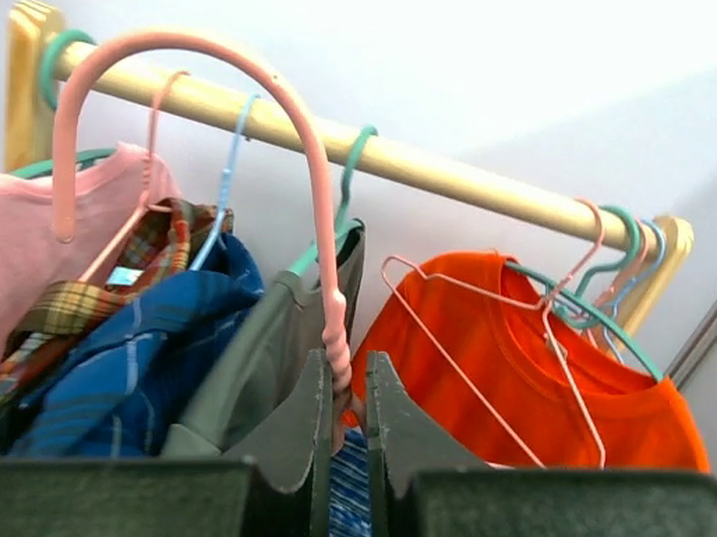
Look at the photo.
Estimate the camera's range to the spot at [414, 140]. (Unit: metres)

0.679 m

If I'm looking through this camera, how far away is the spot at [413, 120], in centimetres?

66.9 cm

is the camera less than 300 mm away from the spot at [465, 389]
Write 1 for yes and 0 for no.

0

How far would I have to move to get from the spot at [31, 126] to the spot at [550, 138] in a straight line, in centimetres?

57.9 cm

